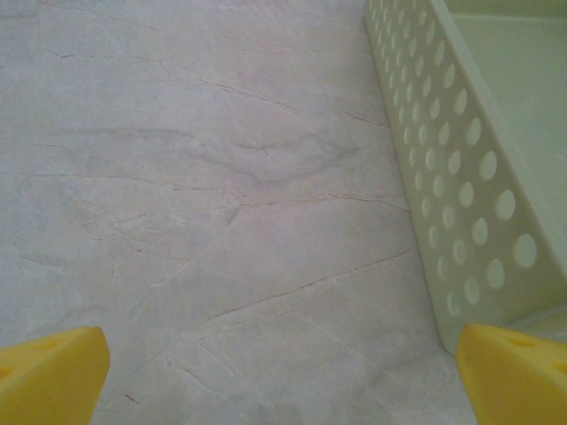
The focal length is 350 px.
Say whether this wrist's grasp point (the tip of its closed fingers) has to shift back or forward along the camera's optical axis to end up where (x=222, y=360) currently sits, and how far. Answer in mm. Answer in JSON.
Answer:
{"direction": "forward", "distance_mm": 46}

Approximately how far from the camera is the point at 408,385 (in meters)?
0.14

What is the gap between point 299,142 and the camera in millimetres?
205

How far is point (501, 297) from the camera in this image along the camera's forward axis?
10.3 centimetres

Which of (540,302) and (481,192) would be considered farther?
(481,192)

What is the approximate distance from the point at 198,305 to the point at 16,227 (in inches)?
3.92

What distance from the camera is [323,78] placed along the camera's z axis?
238mm

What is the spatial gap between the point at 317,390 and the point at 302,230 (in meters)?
0.07

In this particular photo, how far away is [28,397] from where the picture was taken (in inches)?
2.60

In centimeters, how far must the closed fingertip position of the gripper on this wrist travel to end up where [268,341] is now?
5.4

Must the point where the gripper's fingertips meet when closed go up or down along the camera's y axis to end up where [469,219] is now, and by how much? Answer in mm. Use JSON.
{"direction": "up", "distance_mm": 33}

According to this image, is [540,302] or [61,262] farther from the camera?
[61,262]

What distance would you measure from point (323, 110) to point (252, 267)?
11.6 cm

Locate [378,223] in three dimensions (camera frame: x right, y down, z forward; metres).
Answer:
(0.051, 0.005, 0.177)

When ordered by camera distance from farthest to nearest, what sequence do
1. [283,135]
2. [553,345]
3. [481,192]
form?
[283,135], [481,192], [553,345]

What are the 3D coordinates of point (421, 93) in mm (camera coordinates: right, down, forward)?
(66, -56, 160)

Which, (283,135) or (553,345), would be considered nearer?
(553,345)

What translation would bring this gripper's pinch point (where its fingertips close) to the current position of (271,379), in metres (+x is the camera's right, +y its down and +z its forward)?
(-0.004, 0.030, 0.043)

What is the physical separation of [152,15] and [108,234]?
0.20 m

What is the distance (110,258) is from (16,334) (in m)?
0.04

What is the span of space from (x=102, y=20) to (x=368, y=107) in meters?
0.21

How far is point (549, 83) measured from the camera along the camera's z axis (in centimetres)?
24.1

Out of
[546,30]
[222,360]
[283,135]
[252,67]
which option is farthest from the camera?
[546,30]

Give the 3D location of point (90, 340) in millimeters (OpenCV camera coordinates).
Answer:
(-47, 32, 86)

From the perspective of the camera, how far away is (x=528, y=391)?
0.07 m

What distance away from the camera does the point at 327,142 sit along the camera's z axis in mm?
206

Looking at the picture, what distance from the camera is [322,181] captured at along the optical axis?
0.623 ft
